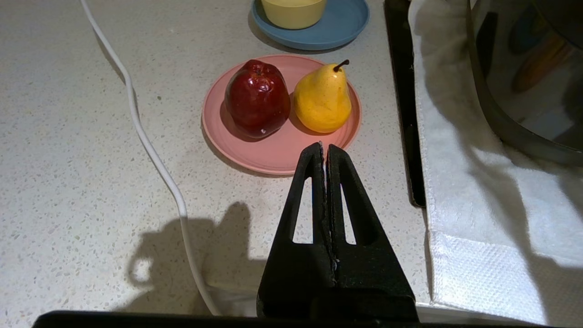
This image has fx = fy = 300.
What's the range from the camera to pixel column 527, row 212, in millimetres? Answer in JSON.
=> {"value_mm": 312}
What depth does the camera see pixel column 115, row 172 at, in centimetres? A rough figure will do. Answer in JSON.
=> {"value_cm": 33}
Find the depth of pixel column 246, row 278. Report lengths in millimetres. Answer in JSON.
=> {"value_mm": 271}
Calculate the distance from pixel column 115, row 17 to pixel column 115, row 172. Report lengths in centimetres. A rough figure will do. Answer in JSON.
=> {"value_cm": 30}
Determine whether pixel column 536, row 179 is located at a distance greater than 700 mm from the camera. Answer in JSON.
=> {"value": false}
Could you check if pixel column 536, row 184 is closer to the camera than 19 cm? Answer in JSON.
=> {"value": false}
